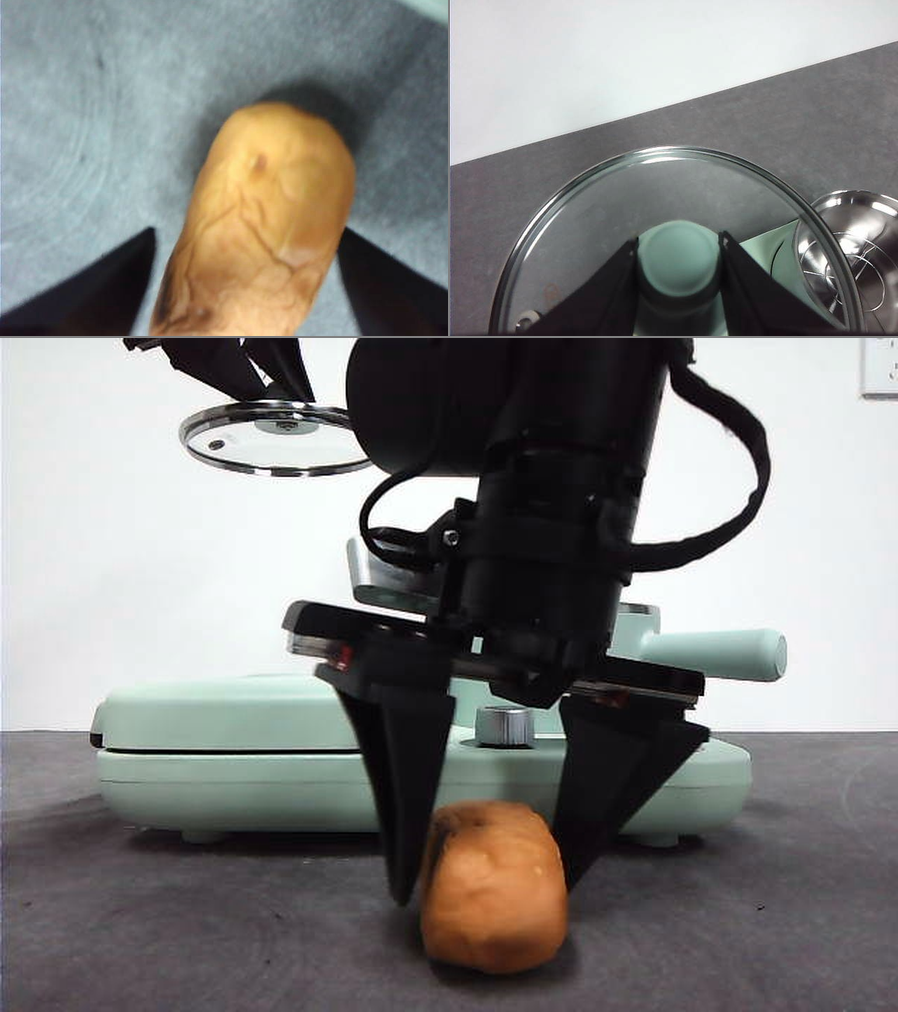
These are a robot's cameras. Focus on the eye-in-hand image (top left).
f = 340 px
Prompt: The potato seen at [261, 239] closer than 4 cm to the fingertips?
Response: yes

